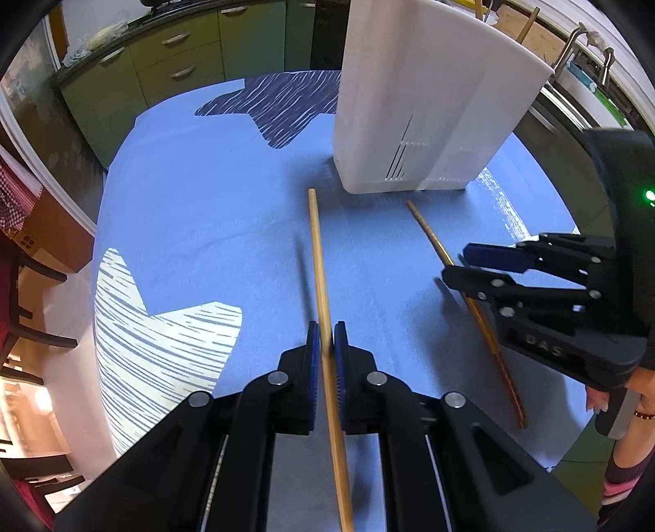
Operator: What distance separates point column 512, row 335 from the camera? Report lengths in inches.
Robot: It's about 3.8 in away.
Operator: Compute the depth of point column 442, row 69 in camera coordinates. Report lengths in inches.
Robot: Point column 442, row 69 sits about 3.6 in away.
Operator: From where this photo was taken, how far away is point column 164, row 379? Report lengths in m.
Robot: It's about 0.129 m away.
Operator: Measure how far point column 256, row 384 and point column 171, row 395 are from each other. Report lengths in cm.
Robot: About 10.2 cm.
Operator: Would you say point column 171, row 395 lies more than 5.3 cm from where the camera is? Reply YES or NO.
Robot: YES.
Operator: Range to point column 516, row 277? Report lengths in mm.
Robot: I'd say 186 mm.
